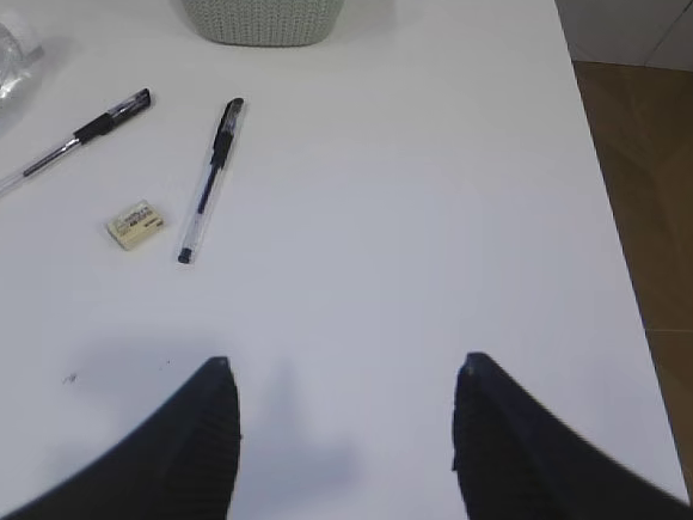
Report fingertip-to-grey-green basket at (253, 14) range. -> 0.420 meters.
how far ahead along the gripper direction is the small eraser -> 0.280 meters.
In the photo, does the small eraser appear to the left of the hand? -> Yes.
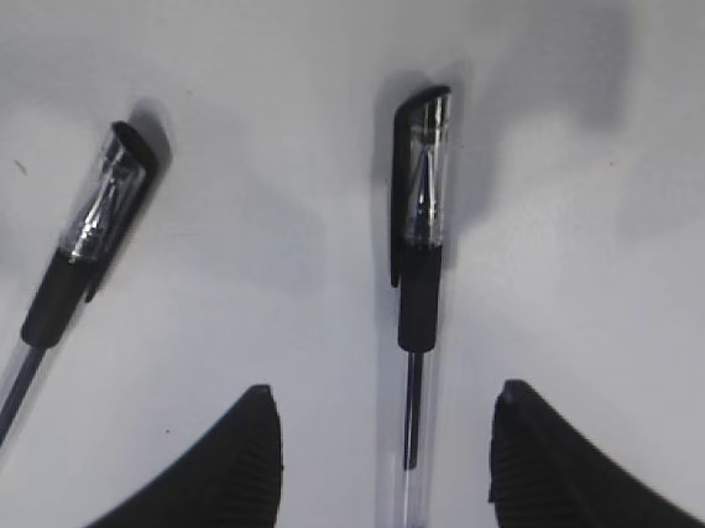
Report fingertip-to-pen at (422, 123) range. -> 0.063 meters.
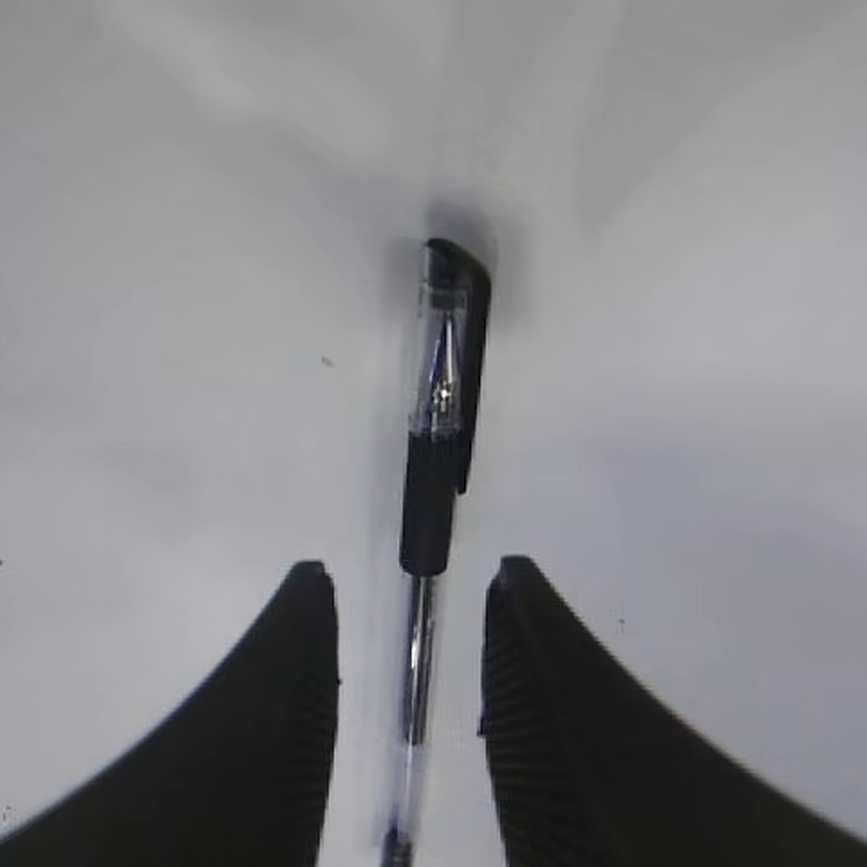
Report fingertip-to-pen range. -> 0.062 meters.
